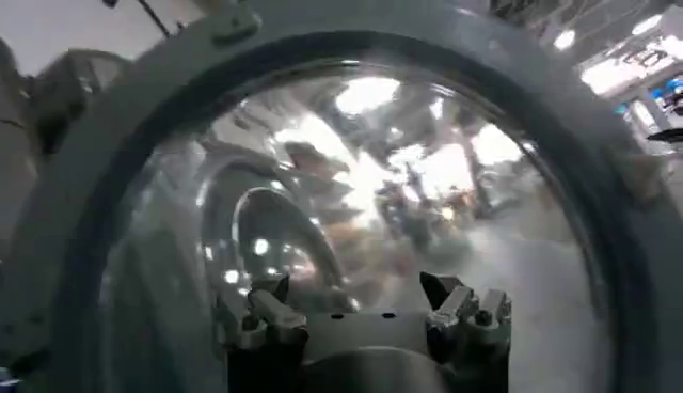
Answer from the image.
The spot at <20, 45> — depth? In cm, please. It's about 127.7 centimetres away.
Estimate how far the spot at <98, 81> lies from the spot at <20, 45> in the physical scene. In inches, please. 48.2 inches
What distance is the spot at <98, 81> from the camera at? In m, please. Roughly 0.477 metres.
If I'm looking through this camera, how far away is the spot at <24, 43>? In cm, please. Estimated at 128.9 centimetres.
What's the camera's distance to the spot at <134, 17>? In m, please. Roughly 2.045 metres from the viewpoint.
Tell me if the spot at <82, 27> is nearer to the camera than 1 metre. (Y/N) N.
